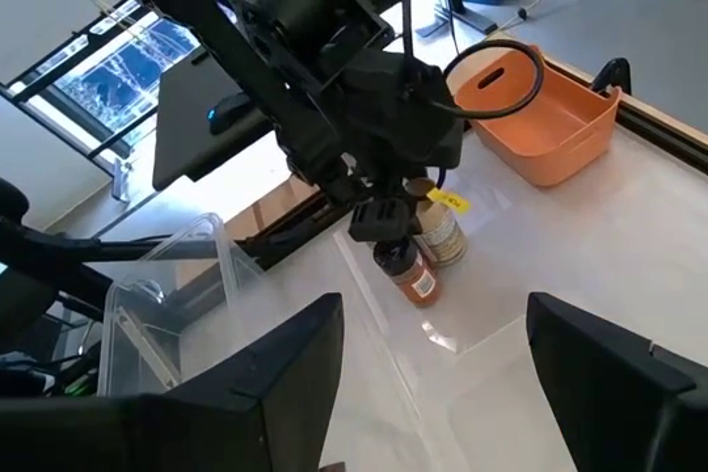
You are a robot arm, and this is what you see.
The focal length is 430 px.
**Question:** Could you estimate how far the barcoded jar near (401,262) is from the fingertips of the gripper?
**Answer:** 14.1 inches.

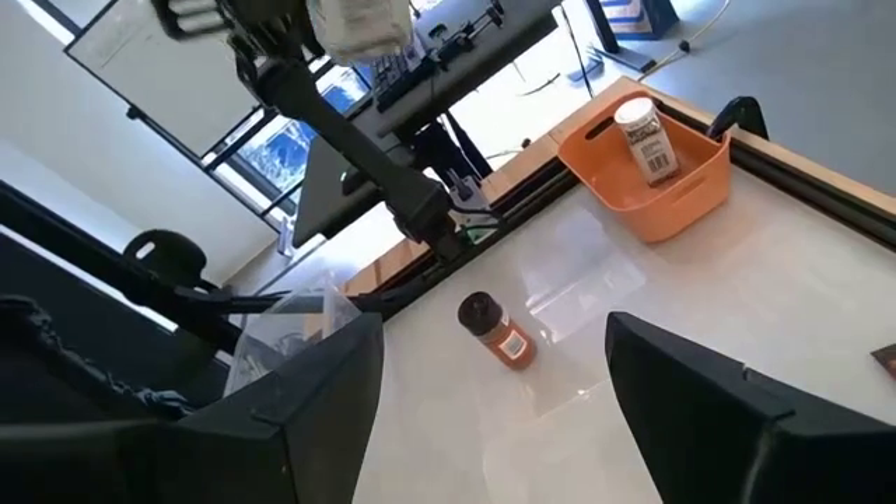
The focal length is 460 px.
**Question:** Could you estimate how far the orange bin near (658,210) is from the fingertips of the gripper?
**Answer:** 17.2 inches.

